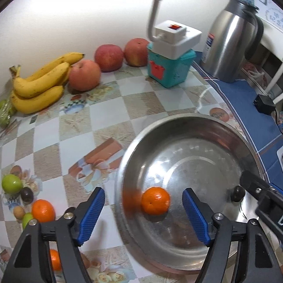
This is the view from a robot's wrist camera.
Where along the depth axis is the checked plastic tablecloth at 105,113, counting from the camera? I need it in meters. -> 0.232 meters.
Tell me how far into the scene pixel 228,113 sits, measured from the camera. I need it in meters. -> 0.244 meters or so.
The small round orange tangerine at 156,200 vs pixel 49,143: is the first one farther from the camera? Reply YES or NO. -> NO
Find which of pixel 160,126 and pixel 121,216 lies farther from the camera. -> Pixel 160,126, by depth.
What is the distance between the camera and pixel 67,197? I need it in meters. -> About 0.167 meters.
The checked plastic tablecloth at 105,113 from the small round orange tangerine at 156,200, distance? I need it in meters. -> The distance is about 0.170 meters.
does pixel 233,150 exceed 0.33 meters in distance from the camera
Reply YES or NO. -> NO
